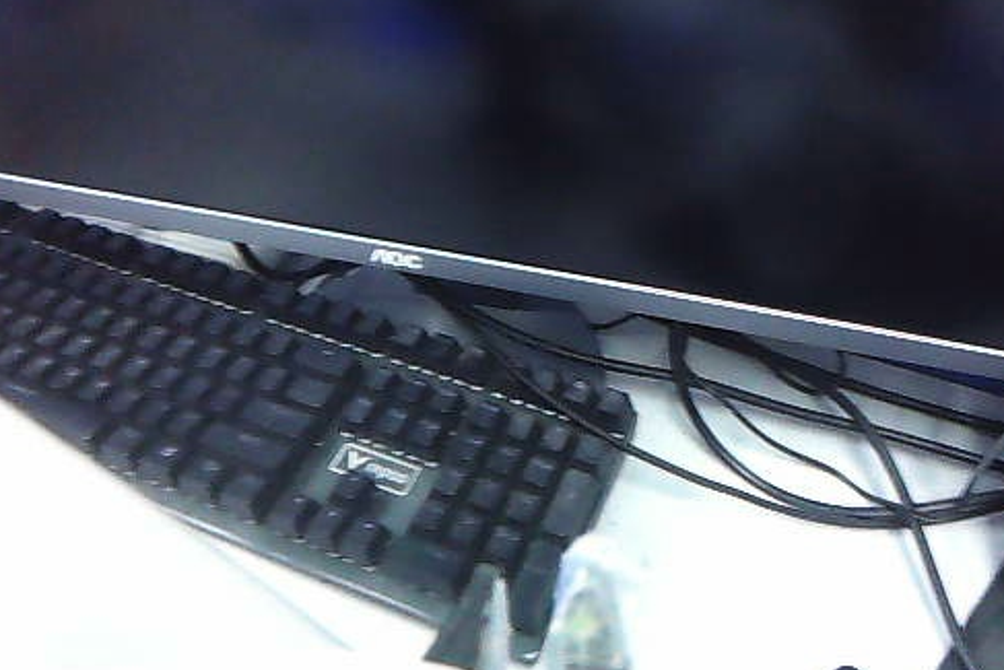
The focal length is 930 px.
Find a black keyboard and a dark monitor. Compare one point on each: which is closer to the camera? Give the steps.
Black keyboard: at (351, 446), depth ≈ 47.2 cm
Dark monitor: at (827, 36), depth ≈ 33.8 cm
Compare the depths: 33.8 < 47.2
Closer to the camera: dark monitor
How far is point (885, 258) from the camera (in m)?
0.390
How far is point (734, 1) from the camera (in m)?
0.336
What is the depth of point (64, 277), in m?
0.547
